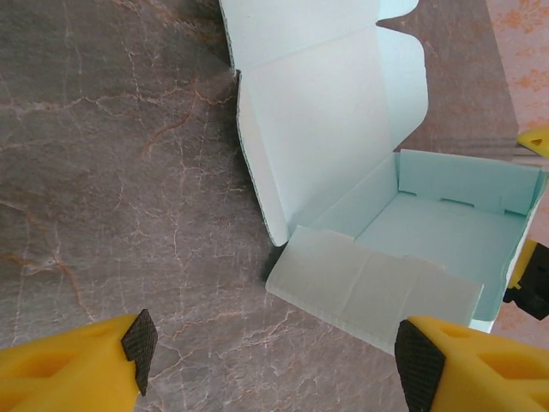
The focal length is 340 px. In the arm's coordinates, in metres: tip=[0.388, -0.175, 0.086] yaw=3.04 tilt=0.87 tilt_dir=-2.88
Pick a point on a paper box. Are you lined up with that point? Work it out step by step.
Paper box: pixel (407, 233)
Spot straight below the gripper: (146, 269)
Offset right in the image ≈ 0.176 m
Offset up in the image ≈ -0.014 m (measured in the arm's xy plane; from this camera angle, the point appears above the landing spot)
Image right, in the arm's axes = (cos(yaw), sin(yaw)) = (cos(3.04), sin(3.04)) = (-0.995, 0.101)
Image up, in the arm's axes = (-sin(yaw), cos(yaw)) = (-0.101, -0.995)
Move = offset right × image right + offset up × image up = 0.176 × (-0.995, 0.101) + (-0.014) × (-0.101, -0.995) = (-0.174, 0.032) m
Goal = tip + move = (0.388, -0.175) + (-0.174, 0.032) = (0.214, -0.143) m
Distance to move = √((-0.174)² + 0.032²) = 0.177 m
Lined up (within 0.02 m)? 0.177 ≥ 0.02, so no
